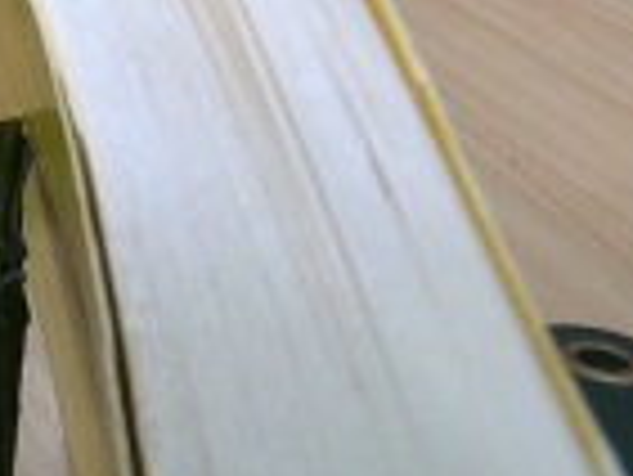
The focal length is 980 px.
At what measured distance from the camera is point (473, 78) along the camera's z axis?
38.9 centimetres

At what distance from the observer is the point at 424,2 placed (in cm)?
41.8

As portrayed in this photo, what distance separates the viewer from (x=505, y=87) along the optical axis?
15.20 inches

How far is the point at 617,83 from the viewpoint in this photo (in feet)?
1.284

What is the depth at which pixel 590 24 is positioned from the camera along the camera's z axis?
0.413 m

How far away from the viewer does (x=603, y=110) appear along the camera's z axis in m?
0.381

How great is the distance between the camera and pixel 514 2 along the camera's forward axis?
0.422 metres
